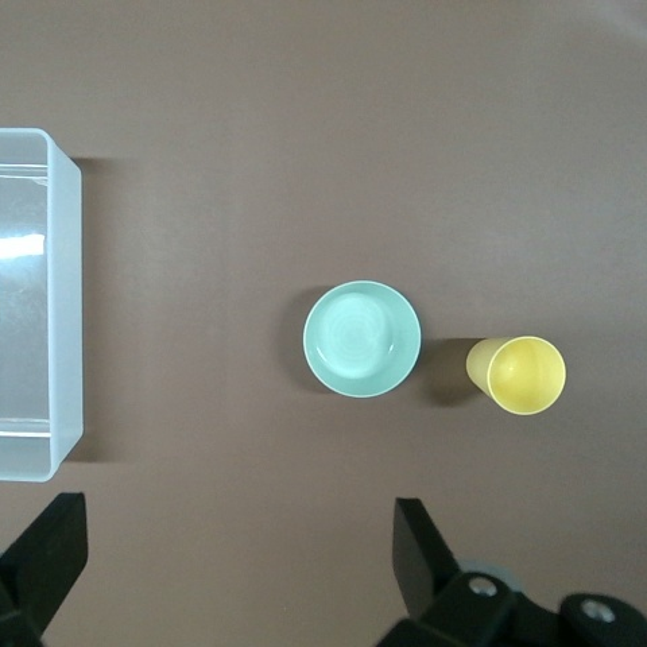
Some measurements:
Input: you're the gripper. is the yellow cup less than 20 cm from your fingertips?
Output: No.
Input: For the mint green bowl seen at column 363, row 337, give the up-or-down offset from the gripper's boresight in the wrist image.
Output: 1.7 cm up.
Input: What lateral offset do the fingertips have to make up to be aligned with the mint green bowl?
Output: 10.8 cm right.
